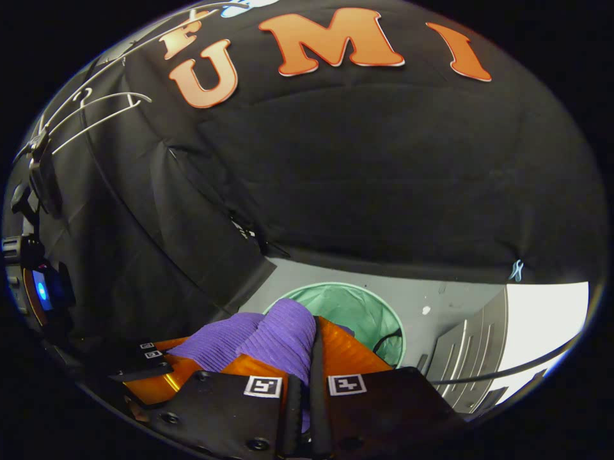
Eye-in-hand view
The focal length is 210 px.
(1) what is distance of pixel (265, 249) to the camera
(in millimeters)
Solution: 1301 millimeters.
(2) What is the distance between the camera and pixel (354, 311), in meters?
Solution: 0.487 meters.
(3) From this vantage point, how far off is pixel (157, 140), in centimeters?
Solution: 68.2 centimeters.
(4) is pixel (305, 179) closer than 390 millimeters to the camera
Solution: No.
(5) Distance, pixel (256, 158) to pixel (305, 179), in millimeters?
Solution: 227 millimeters.
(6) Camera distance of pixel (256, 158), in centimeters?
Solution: 76.3 centimeters.
